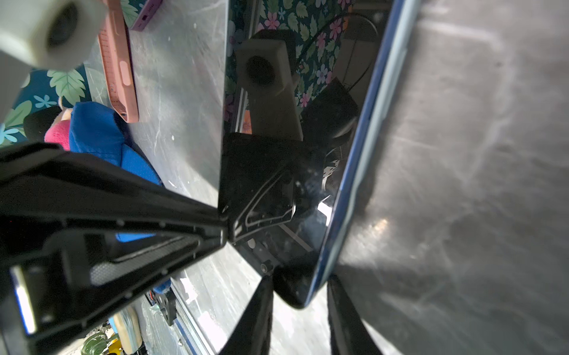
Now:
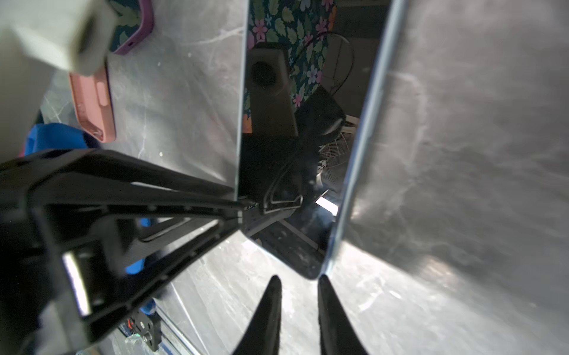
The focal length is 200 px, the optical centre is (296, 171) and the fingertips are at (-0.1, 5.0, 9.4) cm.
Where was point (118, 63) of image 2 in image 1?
[137, 40]
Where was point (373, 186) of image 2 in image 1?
[404, 205]
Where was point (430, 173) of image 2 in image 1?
[504, 199]
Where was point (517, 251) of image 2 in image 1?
out of view
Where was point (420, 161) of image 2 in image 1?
[489, 177]
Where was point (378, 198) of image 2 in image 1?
[411, 223]
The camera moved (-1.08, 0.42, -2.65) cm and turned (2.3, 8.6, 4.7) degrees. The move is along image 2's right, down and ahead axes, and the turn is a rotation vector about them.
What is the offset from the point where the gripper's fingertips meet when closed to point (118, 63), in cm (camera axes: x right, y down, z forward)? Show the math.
Same point in image 1: (137, 40)
Lens distortion: small
Without the rotation = (137, 40) rotated by (-2.3, -8.6, -4.7) degrees = (74, 49)
Disparity in x = 74 - 118 = -44 px
Pixels from centre = 74 - 296 = -222 px
Depth = (focal length · move right - pixels from centre · move ahead) / disparity = (200 · (-1.08) - (-222) · (-2.65)) / (-44) = (-216 - 588.3) / (-44) = -804.3 / (-44) = 18.3 cm
Right of the camera ≈ -16.5 cm
Down from the camera ≈ -9.4 cm
From the fingertips = (right, down, depth) - fingertips = (-16.5, -9.4, 18.3) - (-0.1, 5.0, 9.4) = (-16.4, -14.4, 8.9) cm
Between the fingers? no
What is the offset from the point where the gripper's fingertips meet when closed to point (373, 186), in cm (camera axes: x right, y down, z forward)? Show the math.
Same point in image 1: (404, 205)
Lens distortion: small
Without the rotation = (404, 205) rotated by (-2.3, -8.6, -4.7) degrees = (371, 204)
Disparity in y = 204 - 186 = 18 px
Pixels from centre = 204 - 171 = 33 px
Depth = (focal length · move down - pixels from centre · move ahead) / disparity = (200 · 0.42 - 33 · (-2.65)) / 18 = (84 - (-87.45)) / 18 = 171.45 / 18 = 9.5 cm
Right of the camera = (x - centre x) · depth / focal length = (373 - 296) · 9.5 / 200 = 3.7 cm
Down from the camera = (y - centre y) · depth / focal length = (186 - 171) · 9.5 / 200 = 0.7 cm
From the fingertips = (right, down, depth) - fingertips = (3.7, 0.7, 9.5) - (-0.1, 5.0, 9.4) = (3.8, -4.3, 0.1) cm
Between the fingers? no
